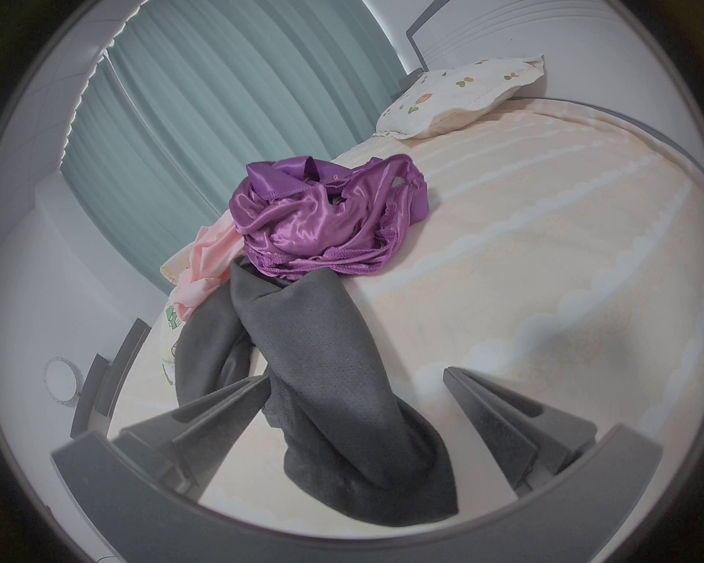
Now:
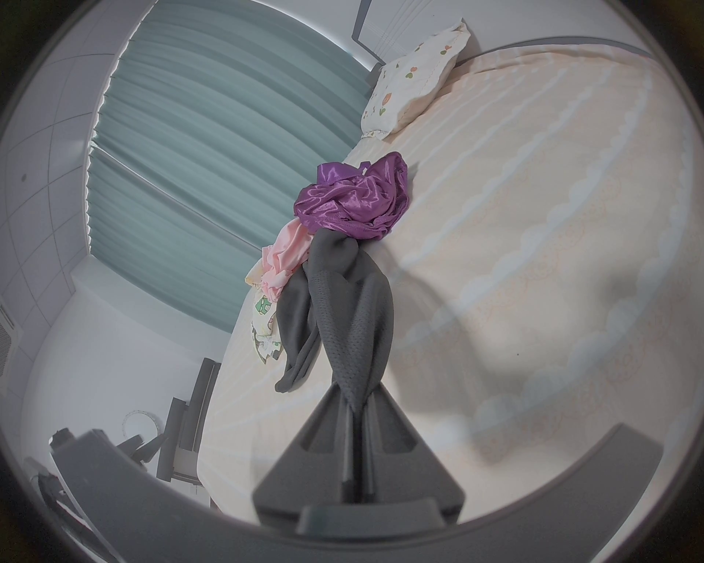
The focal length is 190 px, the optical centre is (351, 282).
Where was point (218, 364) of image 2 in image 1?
[150, 329]
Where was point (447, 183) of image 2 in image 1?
[519, 239]
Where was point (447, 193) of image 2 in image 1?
[521, 260]
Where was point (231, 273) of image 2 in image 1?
[187, 235]
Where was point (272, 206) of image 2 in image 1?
hidden
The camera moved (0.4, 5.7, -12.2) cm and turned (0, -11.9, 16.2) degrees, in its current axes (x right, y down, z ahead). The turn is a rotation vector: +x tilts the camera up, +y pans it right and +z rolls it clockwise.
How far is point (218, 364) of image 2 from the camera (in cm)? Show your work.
Match in image 1: (150, 329)
Lens distortion: too large to triangulate
Depth by eye ≈ 211.2 cm
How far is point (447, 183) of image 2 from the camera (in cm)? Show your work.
Match in image 1: (519, 239)
Lens distortion: too large to triangulate
Depth by eye ≈ 20.0 cm
